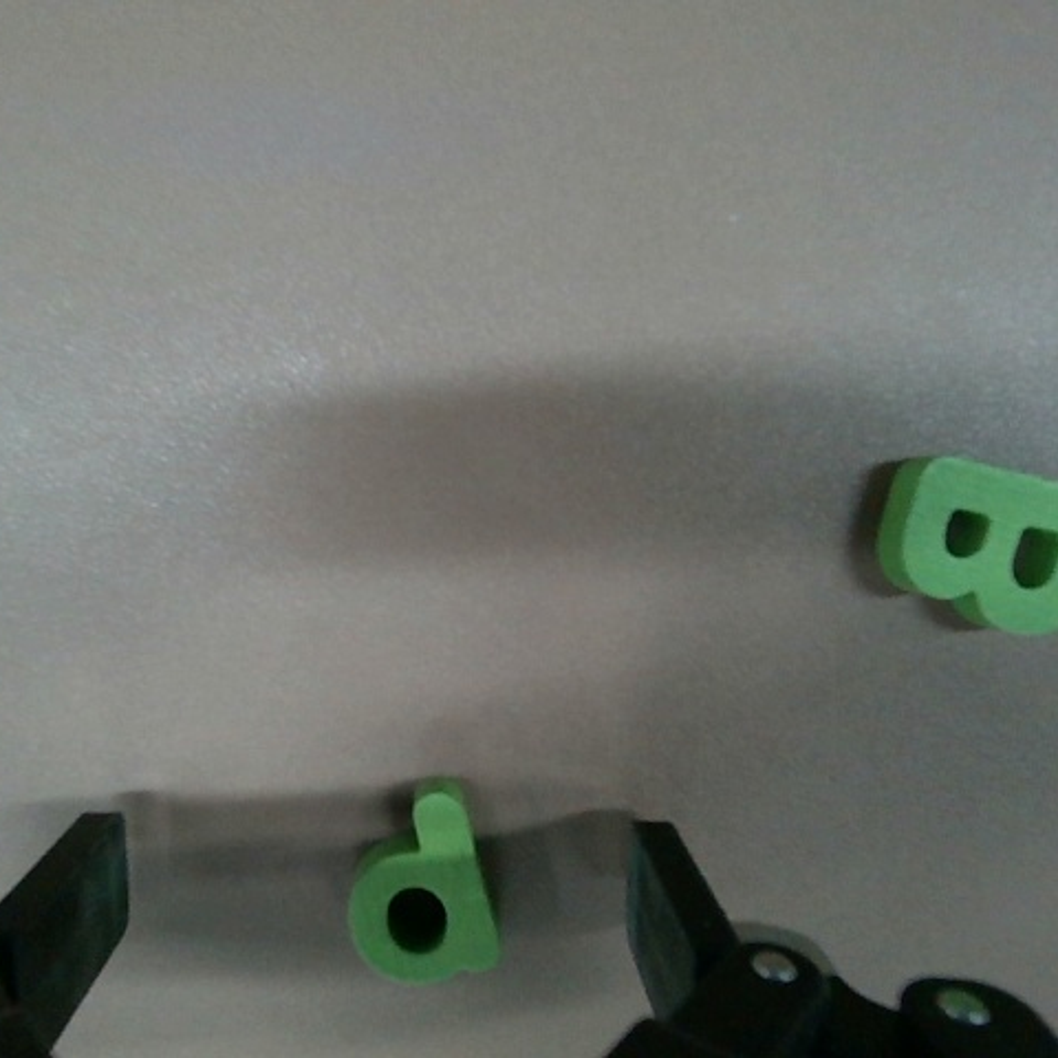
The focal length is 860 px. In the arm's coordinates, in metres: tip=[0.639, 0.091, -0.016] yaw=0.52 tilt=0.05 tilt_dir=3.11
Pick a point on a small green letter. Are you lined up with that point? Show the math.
Small green letter: at (995, 541)
Going straight down, the gripper lands at: (378, 861)
Gap right in the image ≈ 0.102 m
Gap up in the image ≈ 0.061 m
Image right, in the arm's axes = (cos(yaw), sin(yaw)) = (cos(0.52), sin(0.52)) = (0.868, 0.497)
Image up, in the arm's axes = (-sin(yaw), cos(yaw)) = (-0.497, 0.868)
Move = gap right · image right + gap up · image up = 0.102 · (0.868, 0.497) + 0.061 · (-0.497, 0.868) = (0.058, 0.104) m
New position = tip + move = (0.639, 0.091) + (0.058, 0.104) = (0.697, 0.195) m
Distance to move = √(0.058² + 0.104²) = 0.119 m
Lined up (within 0.02 m)? 0.119 ≥ 0.02, so no
